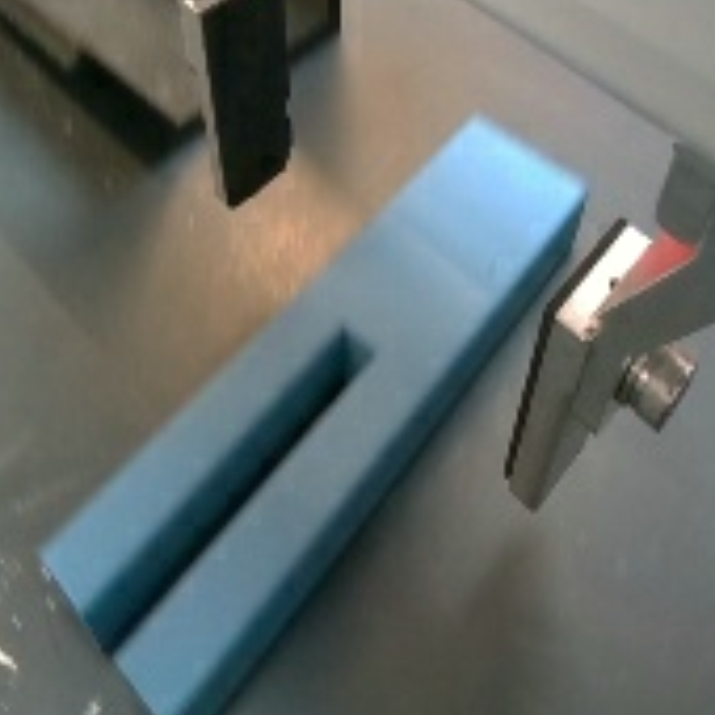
Hey, which is nearer the camera, the spot at pixel (258, 124) or the spot at pixel (44, 569)?
The spot at pixel (44, 569).
The spot at pixel (447, 548) — depth?
Depth: 15 cm.
At what distance from the camera does the spot at pixel (662, 464) appear?
Looks like 16 cm.
